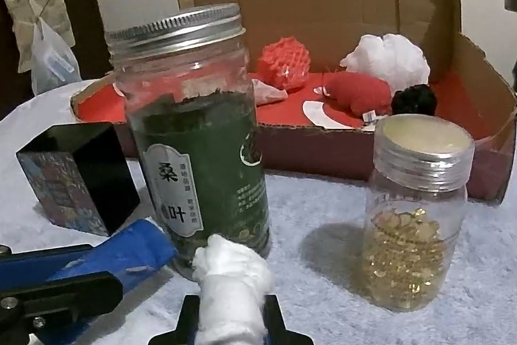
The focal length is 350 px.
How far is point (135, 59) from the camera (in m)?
0.112
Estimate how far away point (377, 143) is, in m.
0.116
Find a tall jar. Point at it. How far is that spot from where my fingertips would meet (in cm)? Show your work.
Where the fingertips would meet: pixel (230, 313), depth ≈ 12.9 cm
Tall jar: pixel (181, 69), depth ≈ 11.3 cm
Forward = object depth - fingertip depth = 11.3 - 12.9 = -1.6 cm
Right of the fingertips ≈ -1.7 cm
Down from the fingertips ≈ -8.8 cm
Total distance = √(forward² + right² + down²) = √((-1.6)² + (-1.7)² + (-8.8)²) = 9.1 cm
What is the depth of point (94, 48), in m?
1.435
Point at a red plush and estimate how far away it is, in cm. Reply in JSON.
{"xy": [359, 94], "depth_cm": 28.4}
